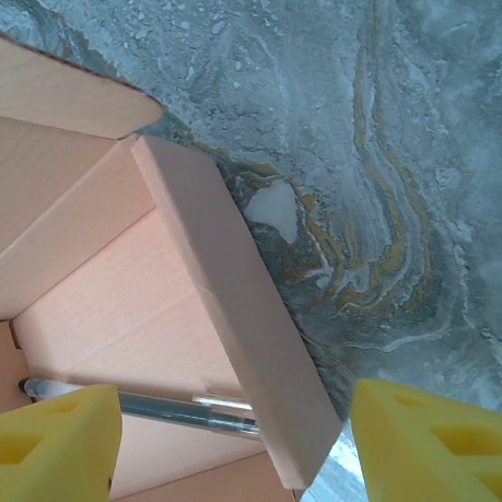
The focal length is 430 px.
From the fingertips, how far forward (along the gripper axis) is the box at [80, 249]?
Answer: Looking down the gripper's axis, the fingertips are behind the box at [80, 249] by 8.1 cm.
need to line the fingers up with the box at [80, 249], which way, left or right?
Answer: Aligning the TCP with the box at [80, 249] requires a shift to the left.
